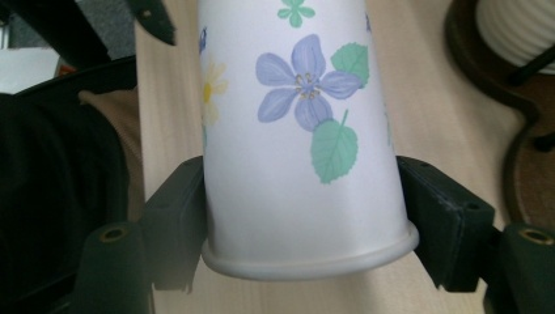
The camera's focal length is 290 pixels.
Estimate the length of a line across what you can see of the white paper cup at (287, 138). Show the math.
True span ≈ 4.1 cm
Endpoints: (206, 140), (389, 137)
Span in pixels = √((389 − 206)² + (140 − 137)²) = 183 px
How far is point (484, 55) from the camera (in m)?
0.160
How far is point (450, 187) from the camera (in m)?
0.069
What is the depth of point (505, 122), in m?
0.159
